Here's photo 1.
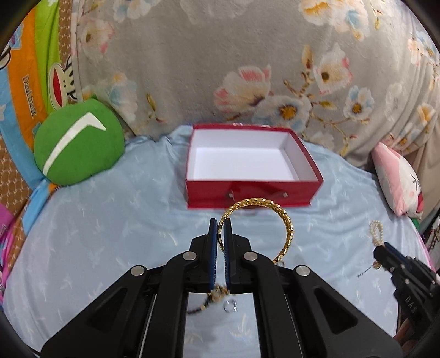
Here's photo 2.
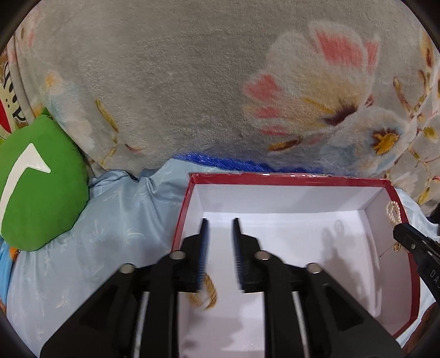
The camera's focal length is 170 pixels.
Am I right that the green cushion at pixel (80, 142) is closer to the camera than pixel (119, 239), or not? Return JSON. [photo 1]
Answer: {"estimate": false}
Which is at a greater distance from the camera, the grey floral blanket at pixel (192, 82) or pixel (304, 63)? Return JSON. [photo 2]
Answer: {"estimate": "grey floral blanket at pixel (192, 82)"}
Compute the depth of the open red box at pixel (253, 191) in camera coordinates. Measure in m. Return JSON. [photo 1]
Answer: {"estimate_m": 0.363}
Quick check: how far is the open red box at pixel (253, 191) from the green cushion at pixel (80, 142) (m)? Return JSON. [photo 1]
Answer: {"estimate_m": 0.533}
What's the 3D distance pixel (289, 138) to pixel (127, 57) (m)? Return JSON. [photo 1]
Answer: {"estimate_m": 0.595}
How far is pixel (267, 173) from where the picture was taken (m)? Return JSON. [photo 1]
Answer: {"estimate_m": 0.493}
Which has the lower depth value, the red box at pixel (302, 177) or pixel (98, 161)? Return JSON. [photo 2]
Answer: {"estimate": "red box at pixel (302, 177)"}
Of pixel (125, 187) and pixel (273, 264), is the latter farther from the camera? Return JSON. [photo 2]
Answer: {"estimate": false}
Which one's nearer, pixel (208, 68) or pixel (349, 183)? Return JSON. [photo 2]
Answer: {"estimate": "pixel (208, 68)"}
